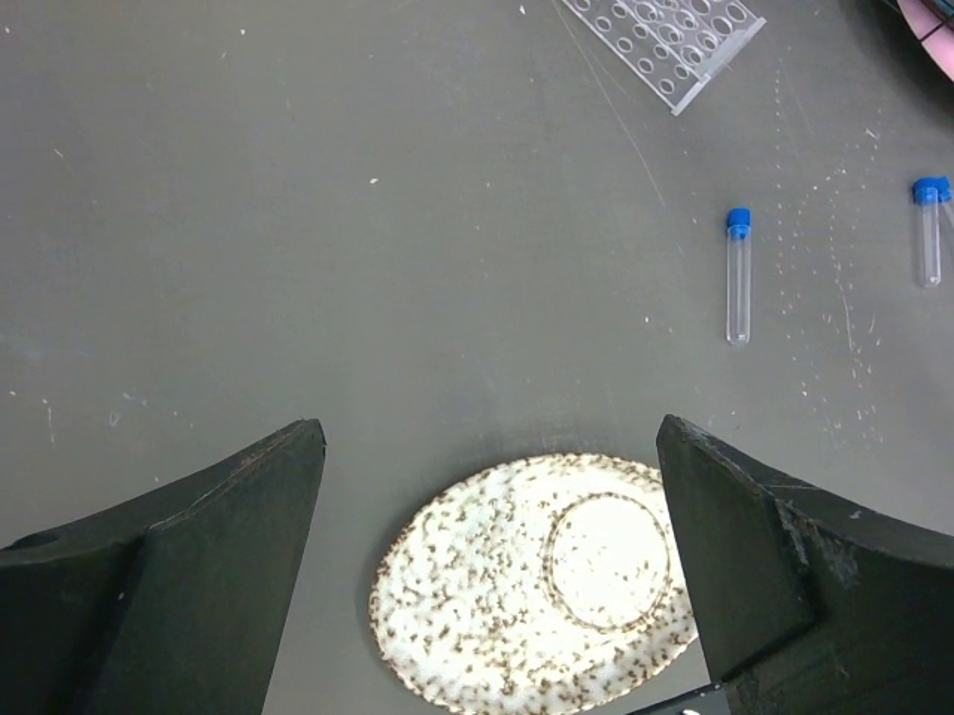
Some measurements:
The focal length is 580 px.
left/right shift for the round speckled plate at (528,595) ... Right 19 mm.
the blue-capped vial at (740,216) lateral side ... Right.
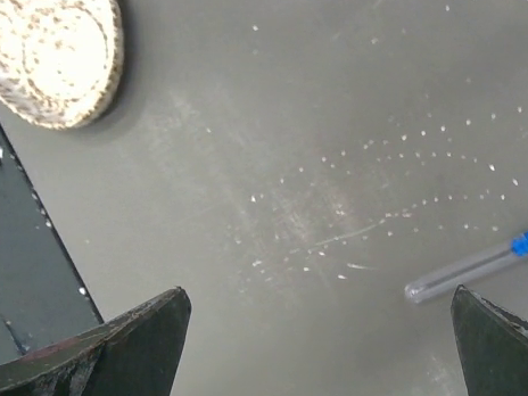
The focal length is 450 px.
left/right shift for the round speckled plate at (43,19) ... Left 195 mm.
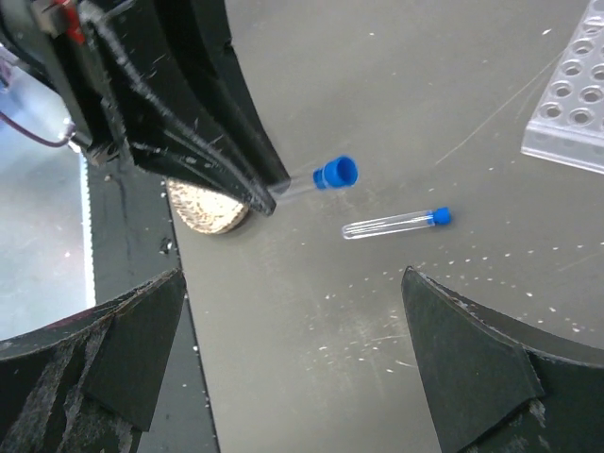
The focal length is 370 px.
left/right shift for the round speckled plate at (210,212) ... Left 91 mm.
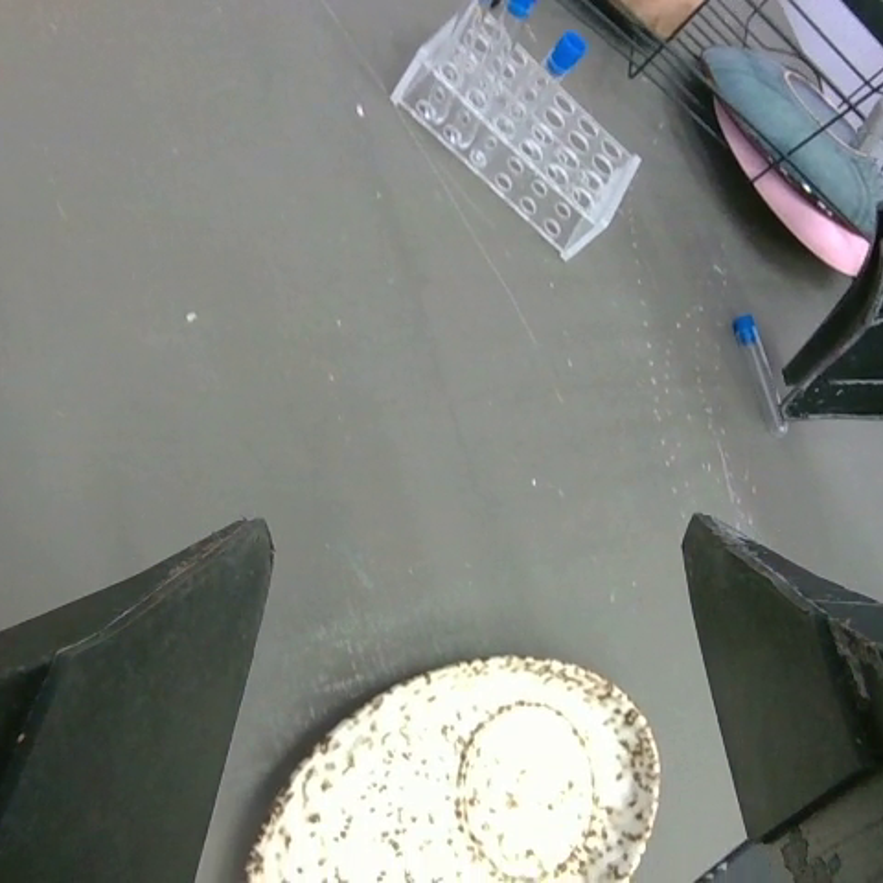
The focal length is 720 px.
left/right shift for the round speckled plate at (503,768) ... Right 12 mm.
